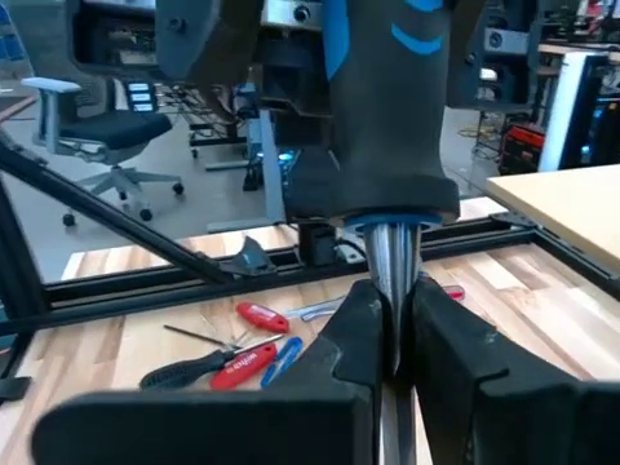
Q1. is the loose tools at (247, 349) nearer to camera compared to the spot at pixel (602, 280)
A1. yes

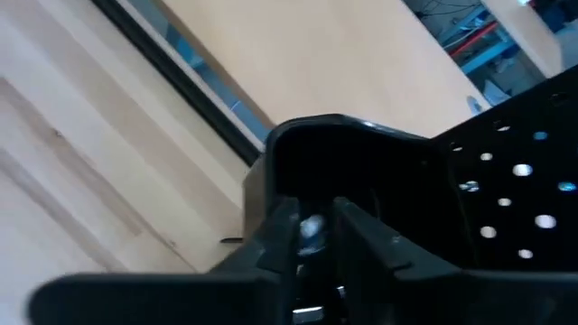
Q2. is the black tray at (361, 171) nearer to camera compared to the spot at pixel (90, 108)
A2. yes

